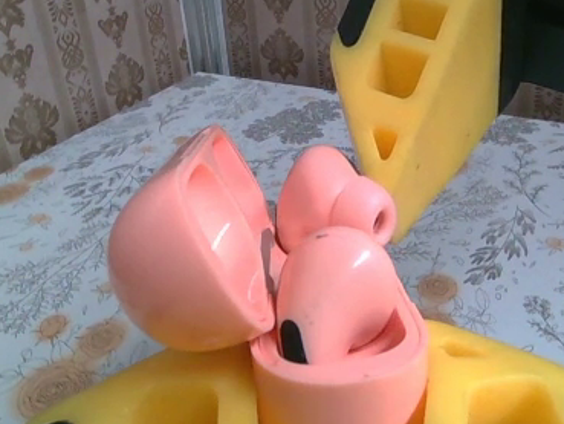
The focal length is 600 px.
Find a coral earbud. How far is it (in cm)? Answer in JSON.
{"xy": [340, 293], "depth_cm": 7.1}
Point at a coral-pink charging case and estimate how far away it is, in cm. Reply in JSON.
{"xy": [193, 253], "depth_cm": 6.5}
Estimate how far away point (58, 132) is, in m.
0.664
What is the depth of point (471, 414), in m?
0.069
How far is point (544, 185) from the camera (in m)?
0.518
